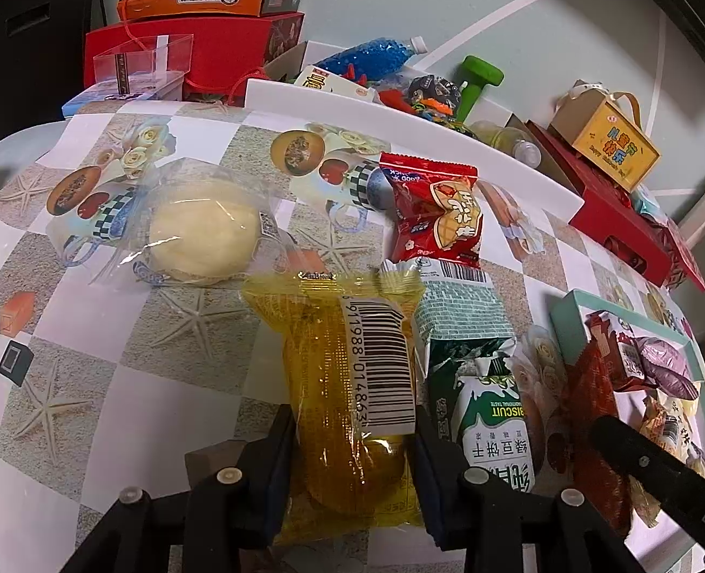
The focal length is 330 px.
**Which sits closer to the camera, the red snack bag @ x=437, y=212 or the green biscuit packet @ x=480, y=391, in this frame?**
the green biscuit packet

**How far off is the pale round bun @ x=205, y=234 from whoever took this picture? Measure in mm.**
136 millimetres

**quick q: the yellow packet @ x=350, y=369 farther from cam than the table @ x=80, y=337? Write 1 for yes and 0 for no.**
0

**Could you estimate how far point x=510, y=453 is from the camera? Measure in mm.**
124 millimetres

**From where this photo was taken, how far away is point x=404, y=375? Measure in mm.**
103 millimetres

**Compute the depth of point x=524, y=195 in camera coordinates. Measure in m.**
0.338 metres

